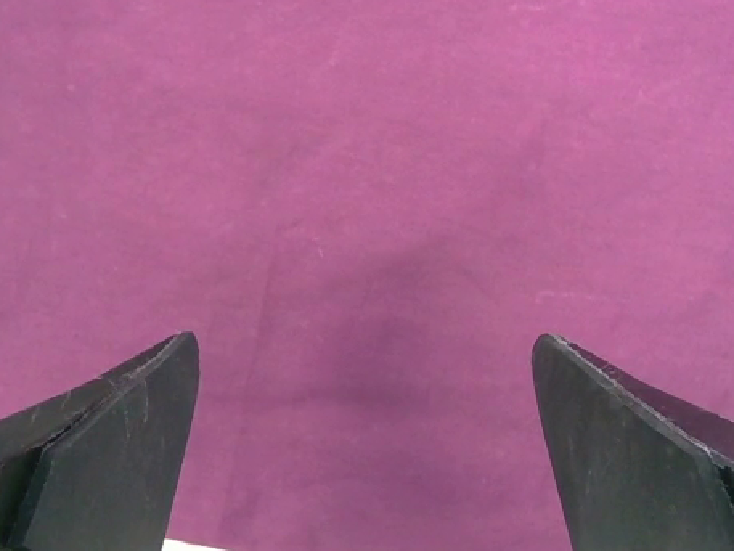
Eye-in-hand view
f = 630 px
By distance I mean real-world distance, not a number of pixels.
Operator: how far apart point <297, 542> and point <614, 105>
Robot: 192 millimeters
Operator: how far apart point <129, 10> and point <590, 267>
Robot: 182 millimeters
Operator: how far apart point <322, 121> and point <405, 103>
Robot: 29 millimeters
